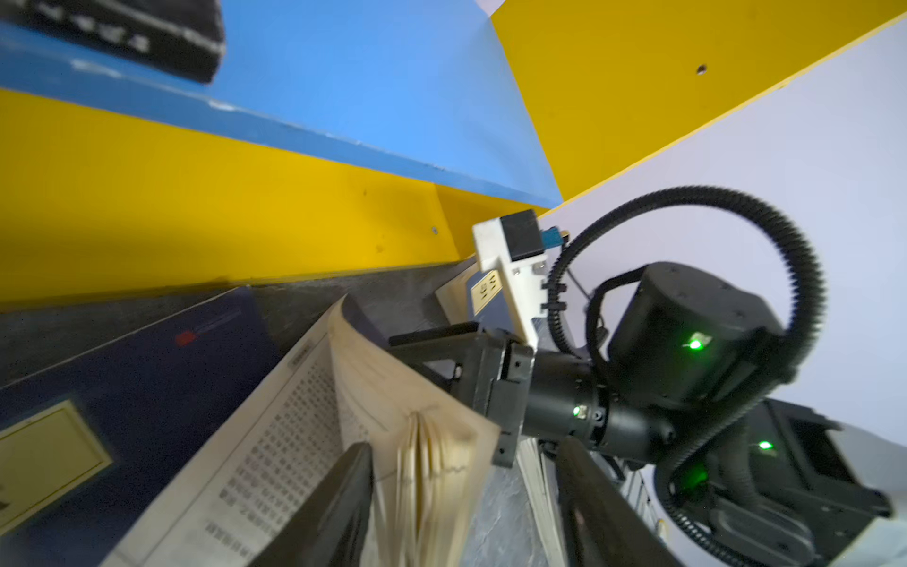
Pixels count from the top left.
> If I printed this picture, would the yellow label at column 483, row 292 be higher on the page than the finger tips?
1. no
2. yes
2.
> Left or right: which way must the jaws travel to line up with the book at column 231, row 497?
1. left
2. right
1.
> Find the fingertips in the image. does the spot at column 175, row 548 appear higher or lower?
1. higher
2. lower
2.
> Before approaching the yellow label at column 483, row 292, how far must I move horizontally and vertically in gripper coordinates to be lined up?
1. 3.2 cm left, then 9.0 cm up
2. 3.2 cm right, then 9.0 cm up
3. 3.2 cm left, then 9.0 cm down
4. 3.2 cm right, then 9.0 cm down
4.
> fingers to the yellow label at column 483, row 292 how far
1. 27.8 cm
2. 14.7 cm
1.
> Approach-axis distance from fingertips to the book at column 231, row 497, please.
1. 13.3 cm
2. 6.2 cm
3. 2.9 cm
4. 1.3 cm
3.
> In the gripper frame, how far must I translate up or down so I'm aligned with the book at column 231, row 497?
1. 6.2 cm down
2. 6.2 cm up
1.
